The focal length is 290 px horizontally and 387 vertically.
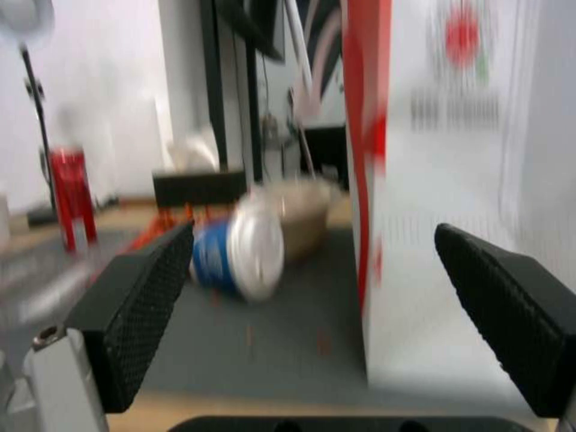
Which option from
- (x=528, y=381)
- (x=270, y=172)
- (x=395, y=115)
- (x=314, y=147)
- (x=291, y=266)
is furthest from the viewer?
(x=314, y=147)

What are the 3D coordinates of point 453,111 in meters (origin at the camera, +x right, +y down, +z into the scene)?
(0.112, -0.053, 0.195)

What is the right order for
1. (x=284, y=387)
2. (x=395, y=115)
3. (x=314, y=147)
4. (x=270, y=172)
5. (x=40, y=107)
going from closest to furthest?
(x=395, y=115) → (x=284, y=387) → (x=40, y=107) → (x=270, y=172) → (x=314, y=147)

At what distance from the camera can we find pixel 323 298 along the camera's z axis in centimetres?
37.7

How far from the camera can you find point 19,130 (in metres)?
0.917

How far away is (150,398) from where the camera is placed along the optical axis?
0.818ft

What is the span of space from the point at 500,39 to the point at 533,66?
0.081 ft

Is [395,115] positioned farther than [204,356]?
No

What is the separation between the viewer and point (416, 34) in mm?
191

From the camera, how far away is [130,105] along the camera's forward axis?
849mm

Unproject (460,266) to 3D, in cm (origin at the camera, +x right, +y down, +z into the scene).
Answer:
(6.2, 1.4, 10.5)

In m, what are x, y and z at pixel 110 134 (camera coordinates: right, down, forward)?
(-0.547, -0.187, 0.884)

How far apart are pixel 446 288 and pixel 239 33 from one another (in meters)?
1.091

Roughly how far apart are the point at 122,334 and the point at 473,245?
109 mm

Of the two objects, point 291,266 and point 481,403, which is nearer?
point 481,403

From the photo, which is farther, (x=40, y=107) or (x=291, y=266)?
(x=40, y=107)

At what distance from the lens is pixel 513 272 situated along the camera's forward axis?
84 millimetres

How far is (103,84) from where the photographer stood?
0.859 metres

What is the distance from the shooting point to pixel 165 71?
0.848 metres

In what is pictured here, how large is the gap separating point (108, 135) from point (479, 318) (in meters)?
1.023

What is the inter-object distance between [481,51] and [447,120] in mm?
37

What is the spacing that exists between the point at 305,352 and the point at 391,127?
18.4 cm

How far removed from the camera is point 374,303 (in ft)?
0.758
